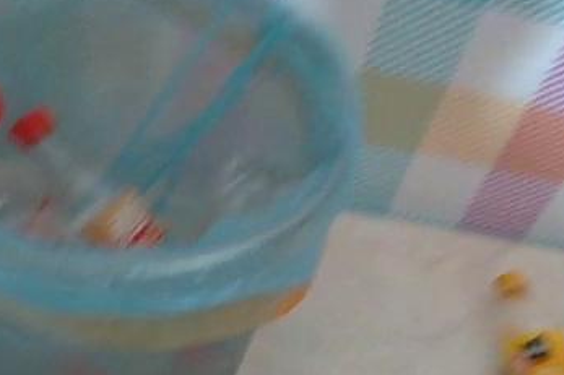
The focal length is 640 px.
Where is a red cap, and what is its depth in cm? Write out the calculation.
Location: (36, 125)
Opposite edges: (12, 140), (52, 115)
Apparent size = √((52 - 12)² + (140 - 115)²) = 47 px
True size ≈ 3.3 cm
Distance = focal length × true size / apparent size = 640 × 3.3 / 47 = 44.9 cm
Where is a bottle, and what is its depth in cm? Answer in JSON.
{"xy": [538, 353], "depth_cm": 56.9}
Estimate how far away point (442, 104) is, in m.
0.64
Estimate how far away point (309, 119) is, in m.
0.38
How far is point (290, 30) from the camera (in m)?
0.41
